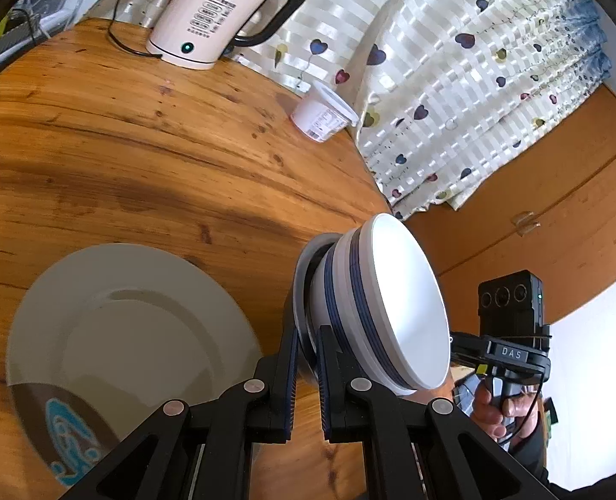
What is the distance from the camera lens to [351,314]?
120mm

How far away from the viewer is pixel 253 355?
0.15 metres

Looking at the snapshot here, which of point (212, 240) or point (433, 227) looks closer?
point (212, 240)

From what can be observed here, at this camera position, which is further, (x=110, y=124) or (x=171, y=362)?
(x=110, y=124)

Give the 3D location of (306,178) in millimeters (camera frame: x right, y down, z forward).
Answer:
(-2, -105, 377)

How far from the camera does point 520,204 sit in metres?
0.80

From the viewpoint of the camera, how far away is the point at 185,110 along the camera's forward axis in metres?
0.27

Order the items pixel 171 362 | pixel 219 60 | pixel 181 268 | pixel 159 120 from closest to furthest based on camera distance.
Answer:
pixel 171 362
pixel 181 268
pixel 159 120
pixel 219 60

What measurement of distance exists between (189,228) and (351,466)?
25.6 centimetres

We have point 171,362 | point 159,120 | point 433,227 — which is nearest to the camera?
point 171,362

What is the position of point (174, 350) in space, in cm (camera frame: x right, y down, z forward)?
(-7.5, 5.6, 12.6)

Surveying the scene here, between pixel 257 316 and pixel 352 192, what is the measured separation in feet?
1.10

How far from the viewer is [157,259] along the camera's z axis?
136mm

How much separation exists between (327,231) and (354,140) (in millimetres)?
477

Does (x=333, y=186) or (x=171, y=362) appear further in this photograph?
(x=333, y=186)

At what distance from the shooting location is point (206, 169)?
0.25 metres

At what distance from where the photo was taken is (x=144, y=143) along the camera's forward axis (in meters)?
0.20

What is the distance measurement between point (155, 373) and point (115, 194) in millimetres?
140

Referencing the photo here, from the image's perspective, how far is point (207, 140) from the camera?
0.27 meters

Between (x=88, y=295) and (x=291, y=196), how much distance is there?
0.850 ft

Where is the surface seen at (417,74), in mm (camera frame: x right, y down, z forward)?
(312, -509, 580)

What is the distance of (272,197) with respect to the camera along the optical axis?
29.5 centimetres

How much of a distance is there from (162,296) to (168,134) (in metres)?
0.19
